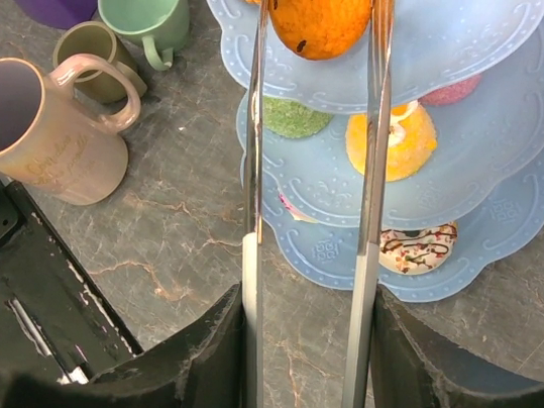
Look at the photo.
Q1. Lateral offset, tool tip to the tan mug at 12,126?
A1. 262 millimeters to the left

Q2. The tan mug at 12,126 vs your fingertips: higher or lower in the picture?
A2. higher

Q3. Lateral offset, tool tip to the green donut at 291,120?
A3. 14 millimeters to the left

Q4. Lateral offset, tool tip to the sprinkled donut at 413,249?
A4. 75 millimeters to the right

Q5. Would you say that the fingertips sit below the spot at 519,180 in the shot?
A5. yes

